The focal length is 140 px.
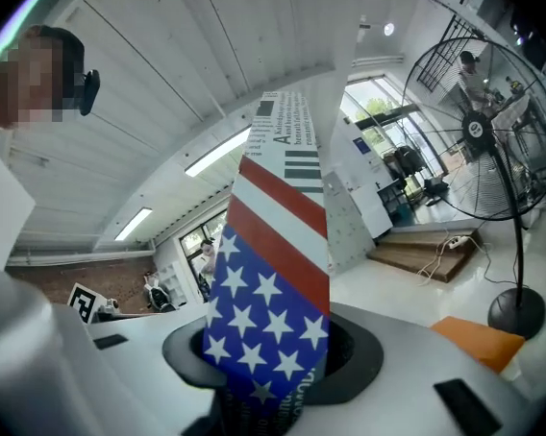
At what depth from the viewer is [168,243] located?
146.37 inches

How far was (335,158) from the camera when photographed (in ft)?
10.982

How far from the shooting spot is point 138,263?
319.9cm

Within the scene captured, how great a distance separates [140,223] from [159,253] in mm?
1420

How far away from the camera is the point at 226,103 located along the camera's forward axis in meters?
1.598

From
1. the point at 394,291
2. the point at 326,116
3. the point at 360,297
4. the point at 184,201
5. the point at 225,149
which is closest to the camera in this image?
the point at 394,291

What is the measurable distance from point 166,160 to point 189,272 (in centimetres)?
327.0

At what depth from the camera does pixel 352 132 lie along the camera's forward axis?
131.68 inches

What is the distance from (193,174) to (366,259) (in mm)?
3393

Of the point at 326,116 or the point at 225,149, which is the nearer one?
the point at 225,149

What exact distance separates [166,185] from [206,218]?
1.581 metres

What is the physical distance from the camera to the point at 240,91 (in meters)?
1.537

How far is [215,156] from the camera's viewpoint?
1923mm

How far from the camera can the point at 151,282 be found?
2465 millimetres

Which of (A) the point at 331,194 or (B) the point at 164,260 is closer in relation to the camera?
(A) the point at 331,194

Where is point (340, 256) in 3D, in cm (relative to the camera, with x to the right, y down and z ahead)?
(133.5, 75.5, 264.9)

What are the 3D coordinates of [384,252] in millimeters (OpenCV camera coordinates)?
(1897, 556, 2071)
